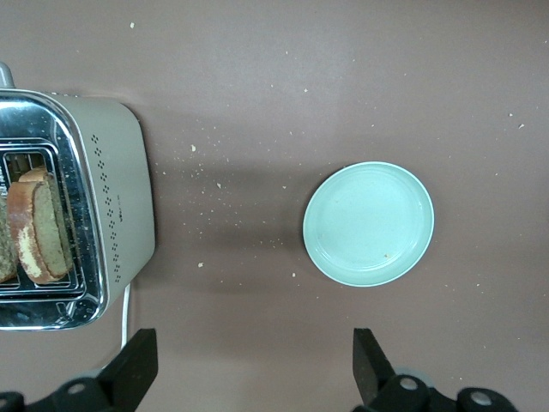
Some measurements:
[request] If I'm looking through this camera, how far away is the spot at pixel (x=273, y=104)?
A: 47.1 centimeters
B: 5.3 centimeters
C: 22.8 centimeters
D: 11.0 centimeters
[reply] A
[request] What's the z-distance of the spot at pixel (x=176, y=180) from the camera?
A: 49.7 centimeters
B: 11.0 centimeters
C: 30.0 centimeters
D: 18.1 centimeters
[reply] A
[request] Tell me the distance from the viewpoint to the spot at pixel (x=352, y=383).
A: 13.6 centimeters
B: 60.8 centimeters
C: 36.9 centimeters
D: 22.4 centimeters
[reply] B
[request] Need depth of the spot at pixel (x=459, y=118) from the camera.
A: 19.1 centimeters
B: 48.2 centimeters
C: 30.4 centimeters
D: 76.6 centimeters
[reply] B
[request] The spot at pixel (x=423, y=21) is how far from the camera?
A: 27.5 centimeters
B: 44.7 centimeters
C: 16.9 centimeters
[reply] B
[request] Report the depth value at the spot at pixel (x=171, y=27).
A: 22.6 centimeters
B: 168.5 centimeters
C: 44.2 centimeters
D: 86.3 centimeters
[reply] C
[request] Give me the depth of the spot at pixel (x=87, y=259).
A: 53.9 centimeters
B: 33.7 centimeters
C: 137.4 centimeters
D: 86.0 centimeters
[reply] B
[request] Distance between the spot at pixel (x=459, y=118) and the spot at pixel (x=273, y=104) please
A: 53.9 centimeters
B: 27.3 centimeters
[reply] B
